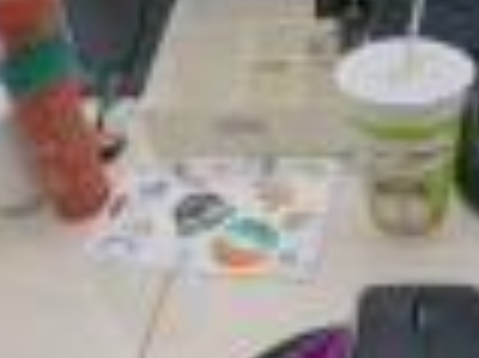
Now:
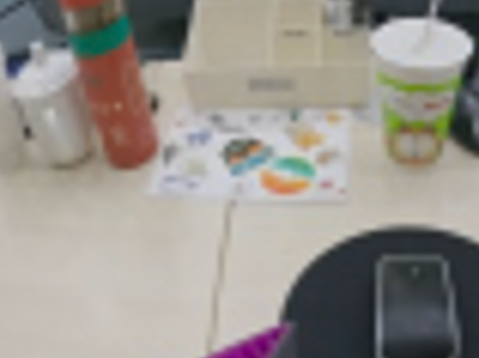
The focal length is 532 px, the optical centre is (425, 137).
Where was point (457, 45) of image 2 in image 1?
[453, 74]
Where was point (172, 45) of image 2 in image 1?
hidden
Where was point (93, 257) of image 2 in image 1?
[16, 322]
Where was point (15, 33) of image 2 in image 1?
hidden
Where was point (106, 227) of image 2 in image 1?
[35, 288]
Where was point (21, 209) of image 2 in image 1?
out of view
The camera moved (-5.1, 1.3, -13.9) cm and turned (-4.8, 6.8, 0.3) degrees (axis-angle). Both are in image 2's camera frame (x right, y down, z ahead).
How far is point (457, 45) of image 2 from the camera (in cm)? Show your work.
Match in image 1: (453, 74)
Lens distortion: small
With the camera's turn undone = (453, 74) rotated by (4.8, -6.8, -0.3) degrees = (389, 28)
Parallax in x = 389 - 457 = -68 px
Pixels from centre = 389 - 425 = -36 px
Depth = (focal length × move right - pixels from centre × move ahead) / parallax = (532 × (-5.1) - (-36) × (-13.9)) / (-68) = (-2713.2 - 500.4) / (-68) = -3213.6 / (-68) = 47.3 cm
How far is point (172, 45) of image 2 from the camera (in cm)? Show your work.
Match in image 1: hidden, so can't triangulate
Depth by eye ≈ 189.1 cm
